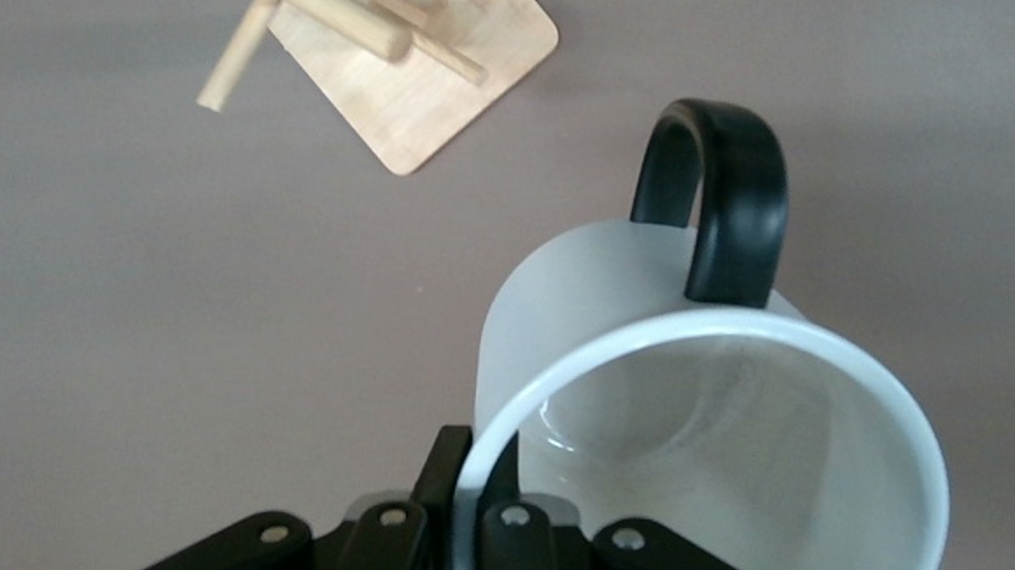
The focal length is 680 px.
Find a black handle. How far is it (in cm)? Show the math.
Pixel: (718, 147)
Edges: (691, 299), (733, 105)
Size in pixels = √((733 − 691)² + (299 − 105)²) = 198 px
True size ≈ 3.8 cm
Distance from the camera = focal length × true size ÷ size in pixels = 680 × 3.8 ÷ 198 = 13.1 cm
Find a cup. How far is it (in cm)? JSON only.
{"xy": [669, 392], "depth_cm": 20.7}
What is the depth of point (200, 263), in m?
0.547
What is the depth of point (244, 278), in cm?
54.6
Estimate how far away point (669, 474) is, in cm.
20.5
